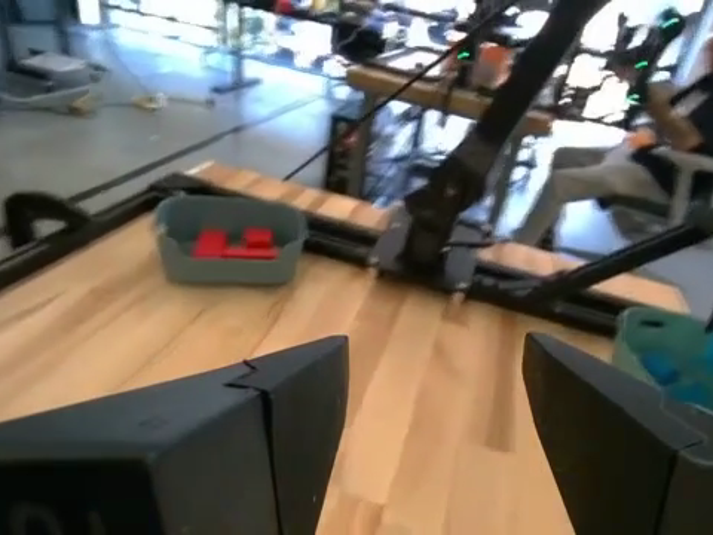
What's the depth of the surface at (168, 28) in this frame in m?
Answer: It's 4.5 m away.
What's the depth of the surface at (51, 354) in this frame in m?
Answer: It's 0.4 m away.
What's the depth of the surface at (118, 107) in this frame in m?
Answer: It's 3.5 m away.
